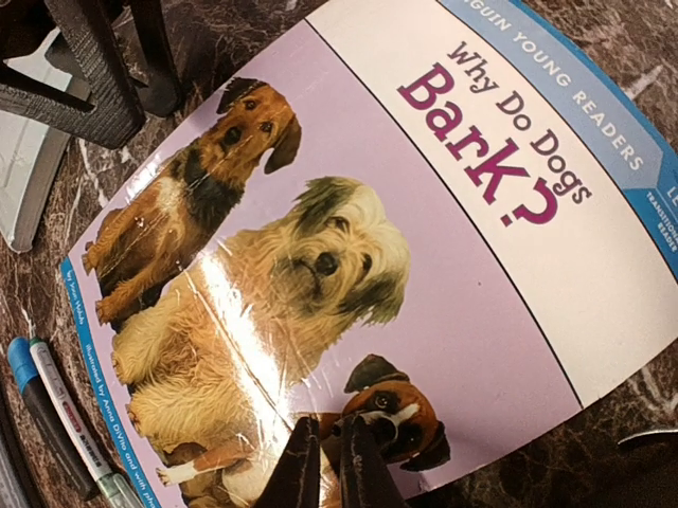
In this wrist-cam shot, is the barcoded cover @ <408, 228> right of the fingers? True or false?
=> true
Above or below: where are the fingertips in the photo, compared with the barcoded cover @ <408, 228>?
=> below
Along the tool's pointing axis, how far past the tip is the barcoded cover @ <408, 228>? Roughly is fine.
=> 3cm
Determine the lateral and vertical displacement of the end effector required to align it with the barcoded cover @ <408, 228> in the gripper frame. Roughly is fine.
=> right 2cm; up 5cm
